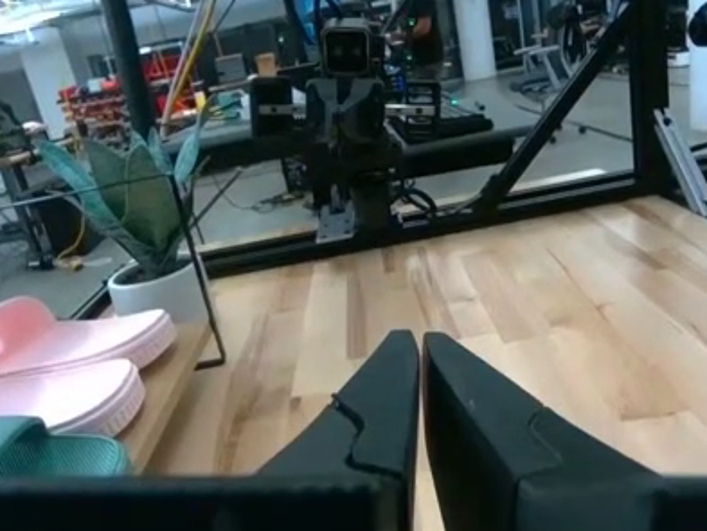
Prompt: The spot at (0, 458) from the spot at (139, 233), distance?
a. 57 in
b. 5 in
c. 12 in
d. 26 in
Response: c

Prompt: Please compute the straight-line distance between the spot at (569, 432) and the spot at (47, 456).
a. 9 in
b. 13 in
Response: b

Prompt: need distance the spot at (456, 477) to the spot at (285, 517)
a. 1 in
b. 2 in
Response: b

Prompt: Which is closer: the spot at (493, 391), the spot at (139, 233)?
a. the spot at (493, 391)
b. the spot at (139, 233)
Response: a

